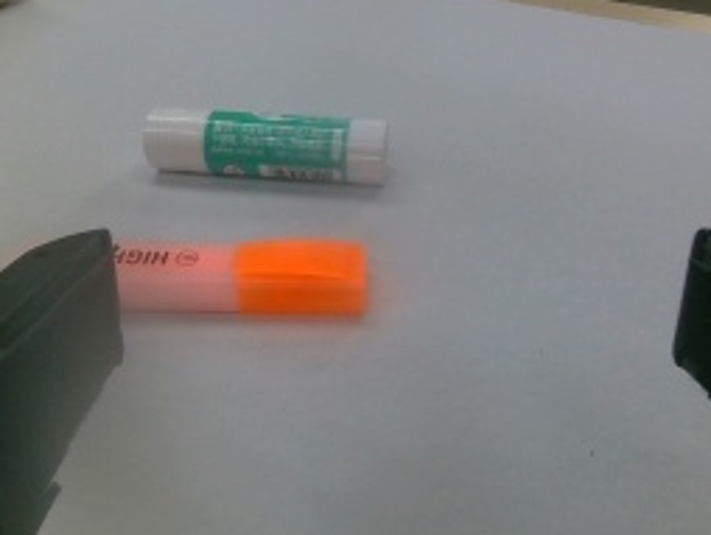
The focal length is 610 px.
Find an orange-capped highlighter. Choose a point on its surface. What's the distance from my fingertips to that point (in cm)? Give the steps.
Where the fingertips would meet: at (388, 247), depth ≈ 11.2 cm
Orange-capped highlighter: at (289, 275), depth ≈ 18.4 cm
Ahead = object depth − fingertip depth = 18.4 − 11.2 = 7.2 cm
Right of the fingertips ≈ -2.4 cm
Down from the fingertips ≈ 1.3 cm
Distance = √(ahead² + right² + down²) = √(7.2² + (-2.4)² + 1.3²) = 7.7 cm
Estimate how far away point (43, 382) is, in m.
0.068
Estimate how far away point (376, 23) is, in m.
0.386
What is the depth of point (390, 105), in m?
0.300
